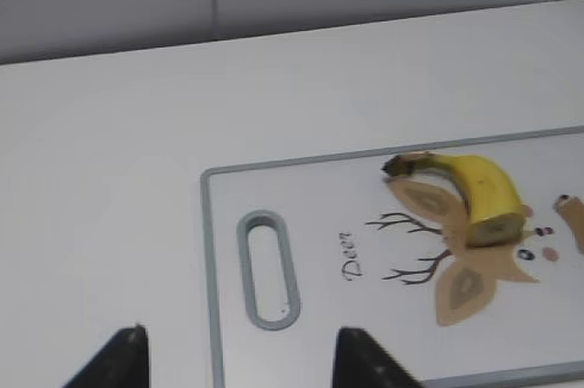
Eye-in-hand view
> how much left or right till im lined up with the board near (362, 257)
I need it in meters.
right by 0.098 meters
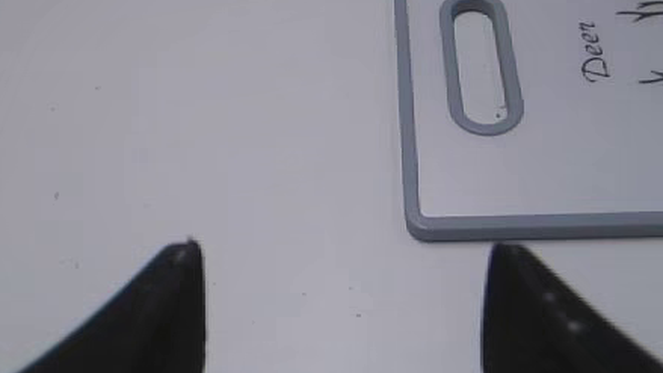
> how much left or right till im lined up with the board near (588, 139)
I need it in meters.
right by 0.132 meters
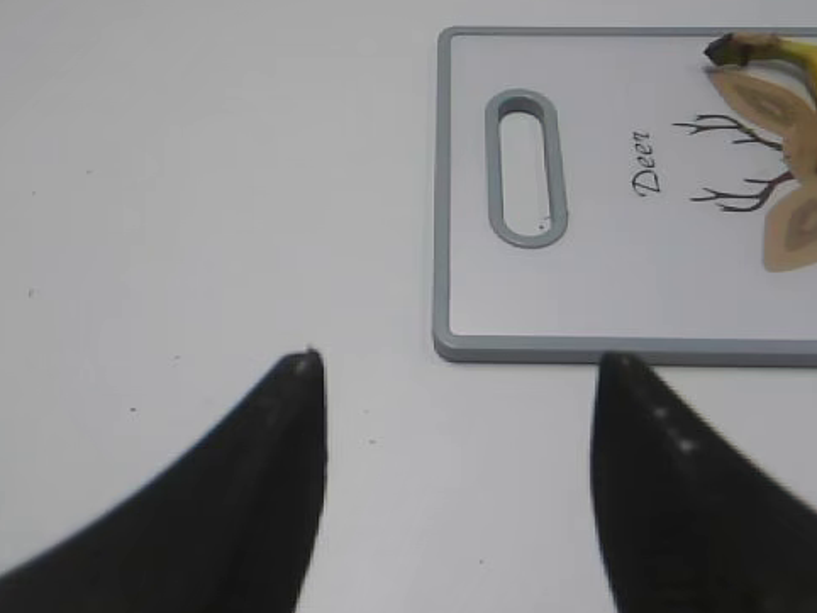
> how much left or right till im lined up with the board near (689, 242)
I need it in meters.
right by 0.116 meters
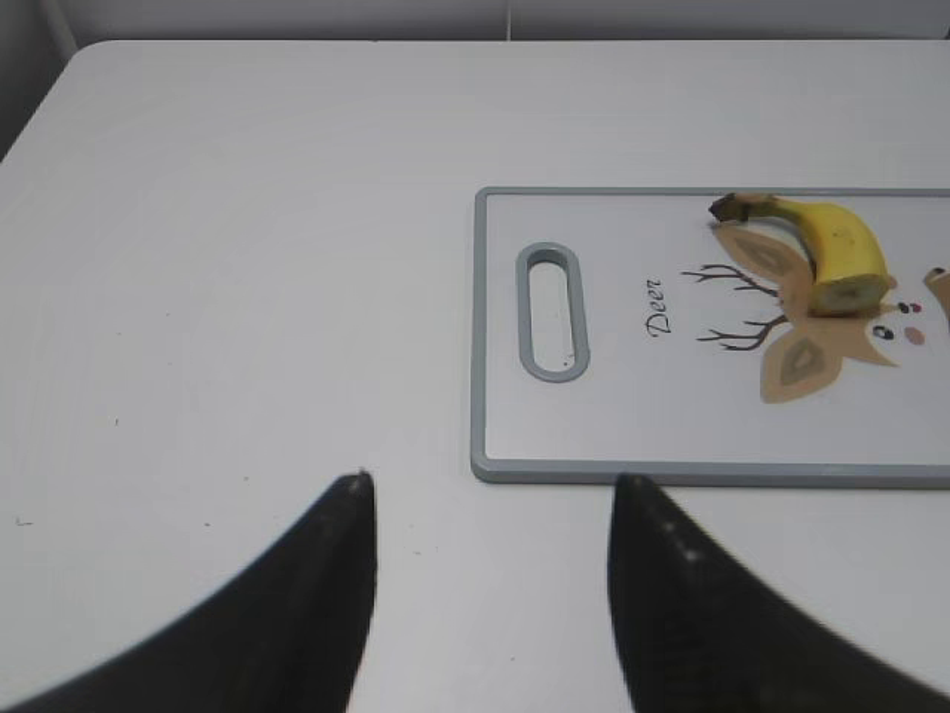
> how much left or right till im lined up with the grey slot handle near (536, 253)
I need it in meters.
right by 0.033 meters
